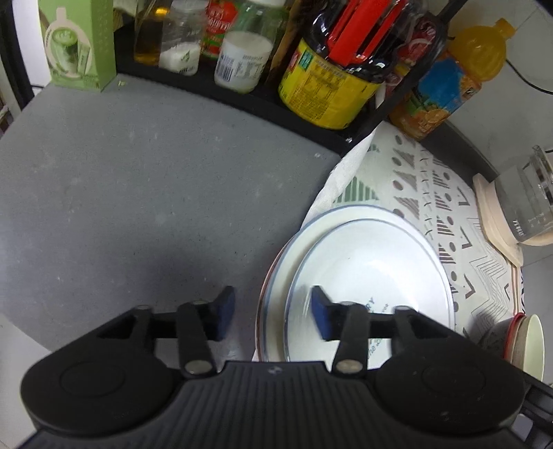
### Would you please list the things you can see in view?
White plates, jars, bottles, a glass container, patterned cloth or paper, a grey surface, black gripper fingers

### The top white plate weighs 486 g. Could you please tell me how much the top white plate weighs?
The top white plate weighs 486 g.

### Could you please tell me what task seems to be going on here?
Handling or stacking plates

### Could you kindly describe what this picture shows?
A black gripper is positioned over white plates on a grey surface, with jars and bottles along the top and a glass container to the right.

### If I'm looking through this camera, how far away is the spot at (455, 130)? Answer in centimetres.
38.7

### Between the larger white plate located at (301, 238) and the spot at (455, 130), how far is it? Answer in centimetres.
45.1

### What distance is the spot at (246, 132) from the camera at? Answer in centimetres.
25.8

